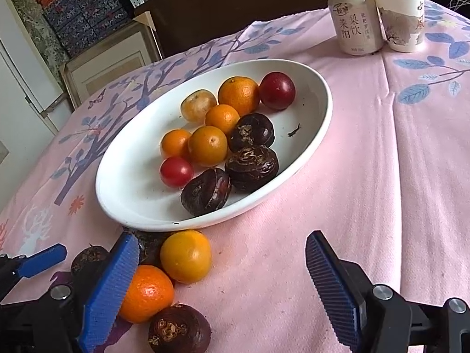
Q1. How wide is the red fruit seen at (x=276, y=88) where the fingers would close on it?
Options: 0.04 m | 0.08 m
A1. 0.04 m

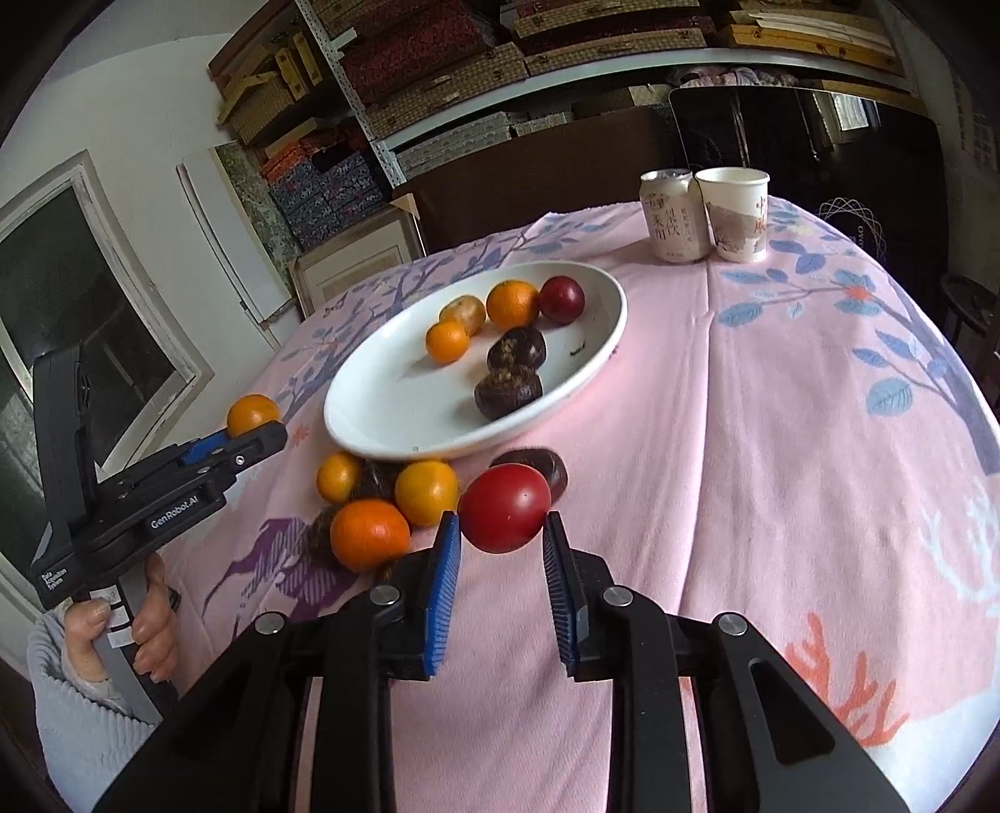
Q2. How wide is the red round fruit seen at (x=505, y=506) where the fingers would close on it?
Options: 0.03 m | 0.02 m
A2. 0.03 m

